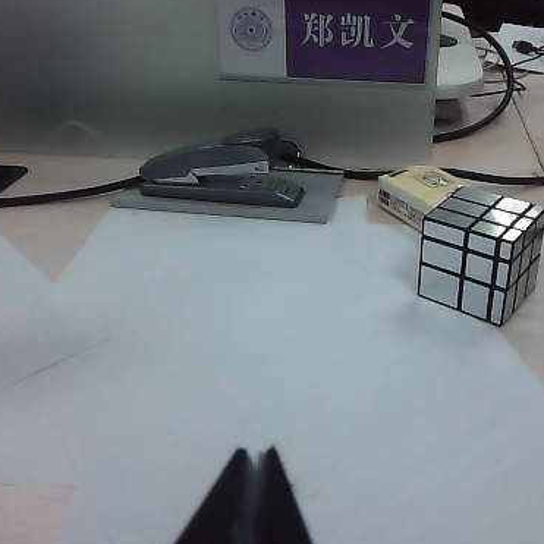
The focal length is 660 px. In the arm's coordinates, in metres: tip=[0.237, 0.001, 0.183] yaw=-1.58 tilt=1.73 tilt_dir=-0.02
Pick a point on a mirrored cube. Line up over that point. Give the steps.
Mirrored cube: at (480, 252)
Going straight down, the gripper lands: below the image
Offset right in the image ≈ 0.096 m
Offset up in the image ≈ 0.274 m
Image right, in the arm's axes = (cos(yaw), sin(yaw)) = (cos(-1.58), sin(-1.58)) = (-0.009, -1.000)
Image up, in the arm's axes = (-sin(yaw), cos(yaw)) = (1.000, -0.009)
Move = offset right × image right + offset up × image up = 0.096 × (-0.009, -1.000) + 0.274 × (1.000, -0.009) = (0.273, -0.098) m
New position = tip + move = (0.237, 0.001) + (0.273, -0.098) = (0.510, -0.097) m
Length of the move = √(0.273² + (-0.098)²) = 0.290 m
Already lined up (within 0.02 m)? 0.290 ≥ 0.02, so no
